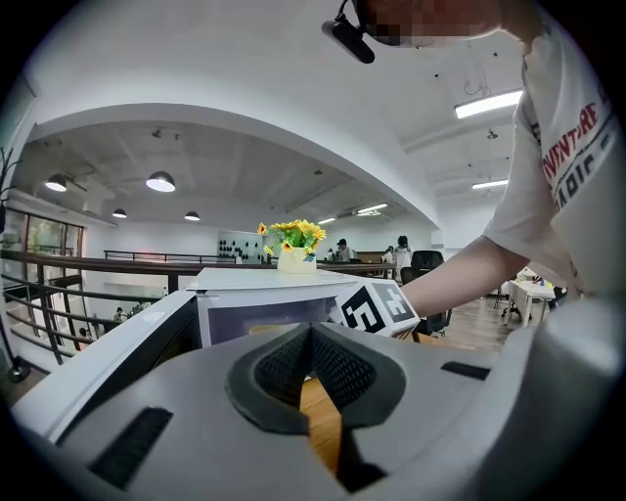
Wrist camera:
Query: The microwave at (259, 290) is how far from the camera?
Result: ~0.8 ft.
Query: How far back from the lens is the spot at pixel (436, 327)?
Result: ~3.7 ft.
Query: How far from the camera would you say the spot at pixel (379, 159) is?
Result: ~6.2 ft.
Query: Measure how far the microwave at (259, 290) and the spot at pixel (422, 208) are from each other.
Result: ~12.4 ft.
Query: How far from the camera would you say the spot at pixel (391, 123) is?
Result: ~7.0 ft.
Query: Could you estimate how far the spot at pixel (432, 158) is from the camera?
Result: ~8.5 ft.
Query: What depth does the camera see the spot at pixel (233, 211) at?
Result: ~16.5 ft.
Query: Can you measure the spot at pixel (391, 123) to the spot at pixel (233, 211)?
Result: ~17.9 ft.
